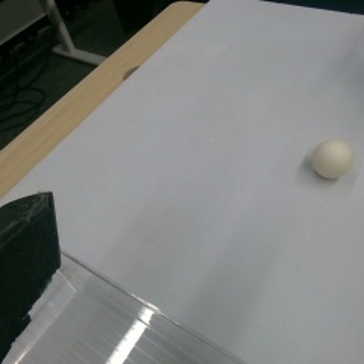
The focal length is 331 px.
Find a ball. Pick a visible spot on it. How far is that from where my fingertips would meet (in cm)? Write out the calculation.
Where the fingertips would meet: at (217, 204), depth ≈ 11.4 cm
Ball: at (332, 159), depth ≈ 32.7 cm
Ahead = object depth − fingertip depth = 32.7 − 11.4 = 21.3 cm
Right of the fingertips ≈ 13.3 cm
Down from the fingertips ≈ -3.0 cm
Straight-line distance = √(ahead² + right² + down²) = √(21.3² + 13.3² + (-3.0)²) = 25.3 cm
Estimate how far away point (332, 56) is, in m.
0.48
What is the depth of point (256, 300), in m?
0.29
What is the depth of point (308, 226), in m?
0.33
